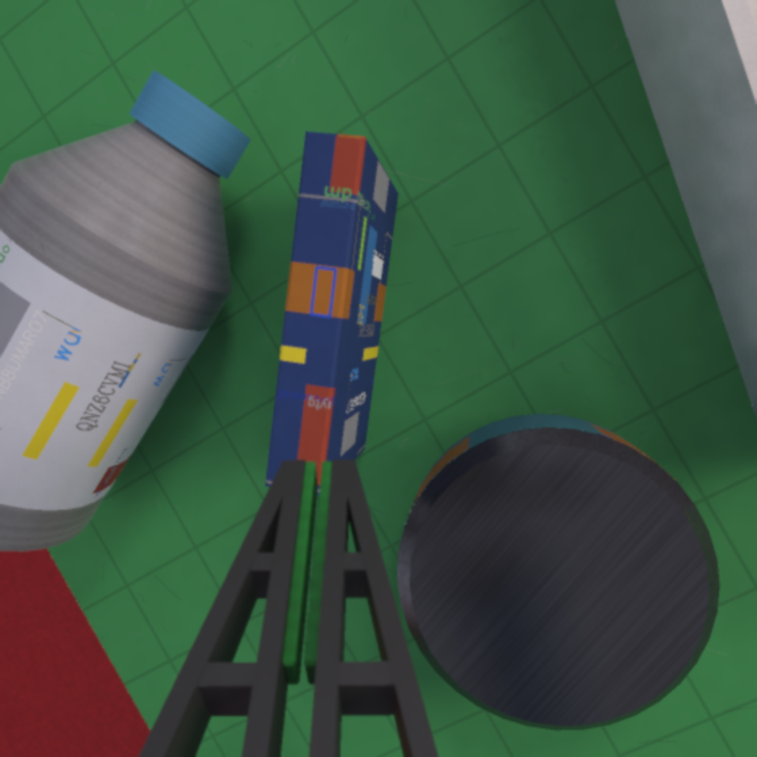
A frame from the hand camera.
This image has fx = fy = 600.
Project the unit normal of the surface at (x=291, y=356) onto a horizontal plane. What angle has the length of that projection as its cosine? Roughly 90°.
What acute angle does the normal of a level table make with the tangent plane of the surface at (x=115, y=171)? Roughly 53°.
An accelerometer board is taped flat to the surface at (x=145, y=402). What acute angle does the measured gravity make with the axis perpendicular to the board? Roughly 83°.
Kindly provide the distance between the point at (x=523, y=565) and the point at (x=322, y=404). Roughly 7.1 centimeters.
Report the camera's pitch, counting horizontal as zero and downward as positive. Roughly 79°.
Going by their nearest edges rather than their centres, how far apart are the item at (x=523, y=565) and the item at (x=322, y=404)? Roughly 2.2 centimeters.
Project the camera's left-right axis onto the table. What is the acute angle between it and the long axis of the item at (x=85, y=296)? Roughly 56°.
